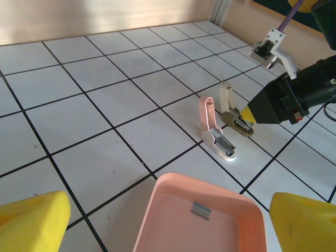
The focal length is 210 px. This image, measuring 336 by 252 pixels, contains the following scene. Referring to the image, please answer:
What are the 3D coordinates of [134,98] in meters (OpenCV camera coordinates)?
(-0.061, -0.055, 0.395)

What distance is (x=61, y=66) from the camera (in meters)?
0.413

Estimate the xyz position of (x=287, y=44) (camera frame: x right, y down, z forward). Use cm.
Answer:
(40.3, -27.4, 68.5)

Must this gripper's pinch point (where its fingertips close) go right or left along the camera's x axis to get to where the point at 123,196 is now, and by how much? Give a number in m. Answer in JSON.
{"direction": "left", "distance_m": 0.057}

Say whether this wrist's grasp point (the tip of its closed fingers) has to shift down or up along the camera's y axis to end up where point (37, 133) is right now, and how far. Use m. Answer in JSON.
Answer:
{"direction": "up", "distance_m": 0.026}

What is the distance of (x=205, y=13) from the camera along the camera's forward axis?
2.548 ft

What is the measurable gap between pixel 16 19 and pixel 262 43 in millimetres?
459

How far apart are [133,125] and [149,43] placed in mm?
307

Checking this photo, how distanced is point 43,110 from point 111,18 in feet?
1.107

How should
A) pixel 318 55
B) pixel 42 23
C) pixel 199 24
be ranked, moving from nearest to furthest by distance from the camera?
1. pixel 42 23
2. pixel 318 55
3. pixel 199 24

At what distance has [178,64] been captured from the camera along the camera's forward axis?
519 mm

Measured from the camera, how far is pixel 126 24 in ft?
1.905

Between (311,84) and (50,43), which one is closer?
(311,84)

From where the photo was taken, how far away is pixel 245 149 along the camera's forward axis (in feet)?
1.201

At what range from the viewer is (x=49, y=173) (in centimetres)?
26.2

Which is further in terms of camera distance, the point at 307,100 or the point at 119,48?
the point at 119,48

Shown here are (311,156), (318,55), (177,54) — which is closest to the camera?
(311,156)

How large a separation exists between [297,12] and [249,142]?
52.7 centimetres

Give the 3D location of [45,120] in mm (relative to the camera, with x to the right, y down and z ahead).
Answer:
(-185, -9, 316)

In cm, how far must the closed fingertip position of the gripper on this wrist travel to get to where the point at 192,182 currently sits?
16.2

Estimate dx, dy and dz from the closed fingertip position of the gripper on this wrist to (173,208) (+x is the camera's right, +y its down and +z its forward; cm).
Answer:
(0.7, 6.9, 17.0)

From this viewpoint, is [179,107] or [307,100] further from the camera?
[179,107]

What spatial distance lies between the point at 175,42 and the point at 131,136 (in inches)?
15.03

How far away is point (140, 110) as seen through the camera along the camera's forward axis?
37.6 cm

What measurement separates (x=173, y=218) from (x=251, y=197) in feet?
0.405

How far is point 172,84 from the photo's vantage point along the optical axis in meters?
0.454

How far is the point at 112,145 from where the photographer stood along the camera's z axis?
0.311m
